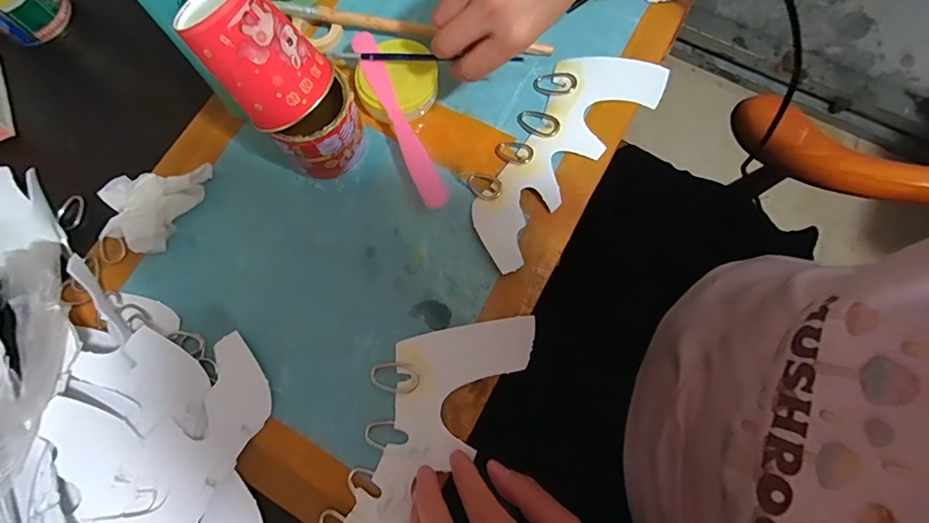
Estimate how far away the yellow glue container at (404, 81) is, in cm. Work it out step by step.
Opposite edges: (385, 38), (385, 122)
Actual size ≈ 6.9 cm
Size in the image = 122 - 38 = 84 px
Focal length ≈ 450 px
Distance = focal length * actual size / size in the image = 450 * 6.9 / 84 = 37.0 cm
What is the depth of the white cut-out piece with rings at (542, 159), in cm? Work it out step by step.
Opposite edges: (660, 65), (493, 263)
Actual size ≈ 20.8 cm
Size in the image = sqrt((660 - 493)^2 + (263 - 65)^2) = 259 px
Distance = focal length * actual size / size in the image = 450 * 20.8 / 259 = 36.1 cm
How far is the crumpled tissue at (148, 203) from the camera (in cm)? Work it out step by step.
Opposite edges: (99, 195), (212, 177)
Actual size ≈ 8.7 cm
Size in the image = sqrt((212 - 99)^2 + (195 - 177)^2) = 114 px
Distance = focal length * actual size / size in the image = 450 * 8.7 / 114 = 34.3 cm
